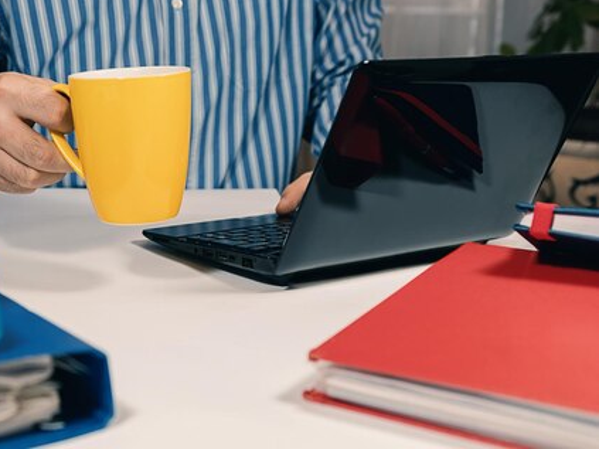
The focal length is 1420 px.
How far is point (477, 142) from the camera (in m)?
1.13
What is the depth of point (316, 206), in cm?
107.9
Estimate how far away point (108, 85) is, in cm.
105.1
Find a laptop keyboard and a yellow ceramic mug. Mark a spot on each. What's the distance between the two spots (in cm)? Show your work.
Laptop keyboard: pixel (248, 238), depth ≈ 119.8 cm
Yellow ceramic mug: pixel (130, 139), depth ≈ 107.2 cm
Offset in the image plane ≈ 12.5 cm
Depth offset = 119.8 - 107.2 = 12.6 cm
Distance = √(offset in the image plane² + depth offset²) = √(12.5² + 12.6²) = 17.7 cm
